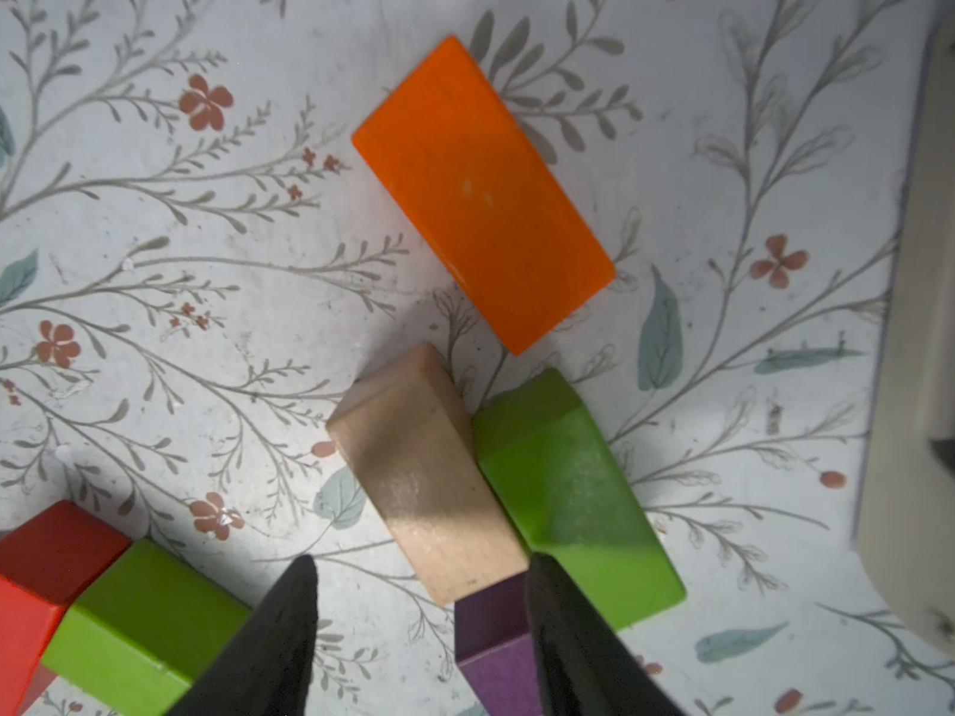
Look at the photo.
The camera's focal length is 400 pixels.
| the green block seen at (547,463) L/R of the fingertips | right |
| remaining TCP advance to the green block seen at (547,463) (millimeters) | 17 |
| left/right shift for the tan block seen at (400,419) (millimeters) | left: 8 |
